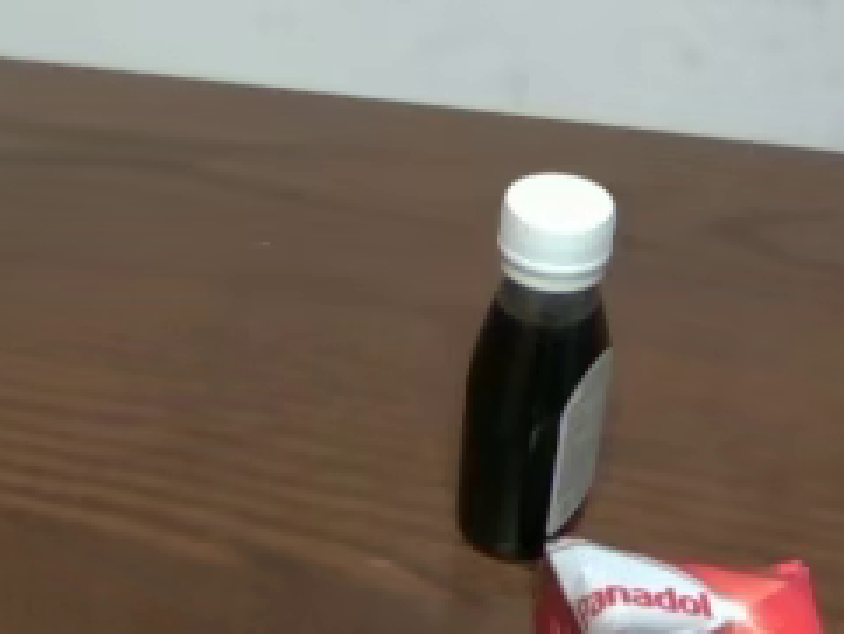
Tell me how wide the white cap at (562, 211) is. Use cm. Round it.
I'd put it at 3 cm.
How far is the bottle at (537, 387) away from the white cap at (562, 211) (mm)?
Best guess: 50 mm.
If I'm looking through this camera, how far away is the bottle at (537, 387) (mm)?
Looks like 311 mm.
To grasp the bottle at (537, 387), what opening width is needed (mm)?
Just about 37 mm.
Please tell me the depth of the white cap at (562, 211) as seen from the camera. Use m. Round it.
About 0.29 m.
